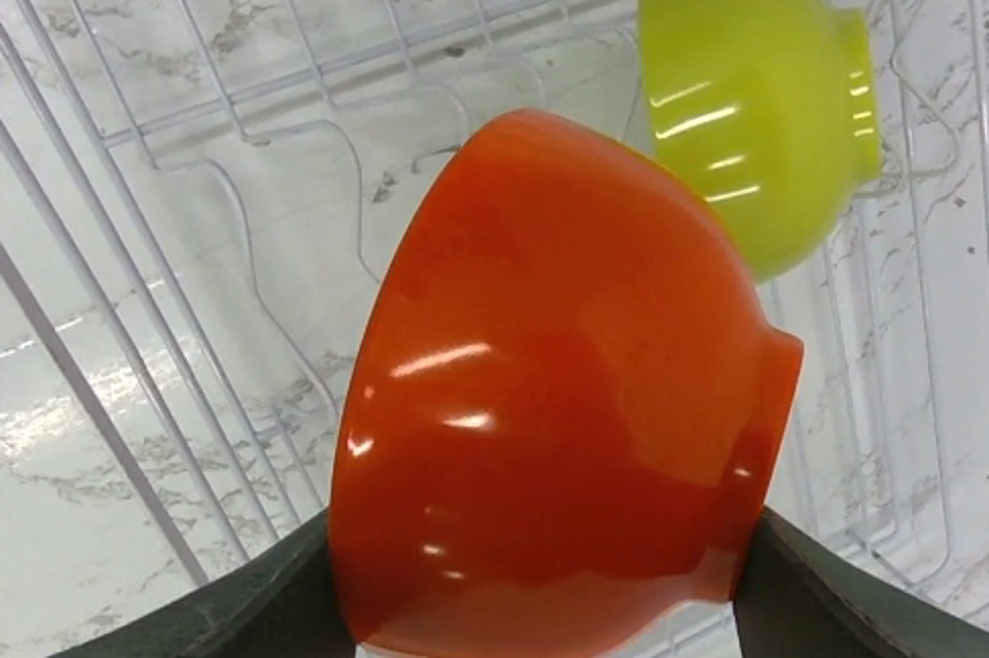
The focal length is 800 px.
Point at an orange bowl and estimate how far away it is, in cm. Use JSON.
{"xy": [571, 390], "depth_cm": 11.1}
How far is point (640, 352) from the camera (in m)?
0.12
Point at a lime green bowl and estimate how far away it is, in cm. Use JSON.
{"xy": [756, 72], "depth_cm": 22.3}
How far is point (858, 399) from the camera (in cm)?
41.2
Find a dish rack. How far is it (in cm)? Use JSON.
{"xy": [198, 141], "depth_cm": 27.7}
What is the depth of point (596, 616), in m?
0.12
